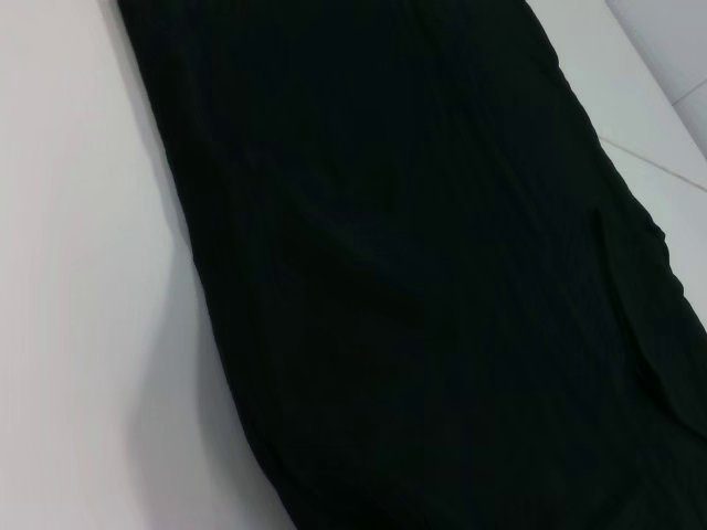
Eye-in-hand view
The surface at (619, 378) has a depth from the camera of 414 mm.
The range from the camera to the surface at (72, 271) is 207 mm.
Out of the surface at (69, 389) and the surface at (379, 316), the one further from the camera is the surface at (379, 316).
The surface at (444, 156) is at a depth of 422 mm.
The camera sees the surface at (299, 345) at a depth of 254 mm.
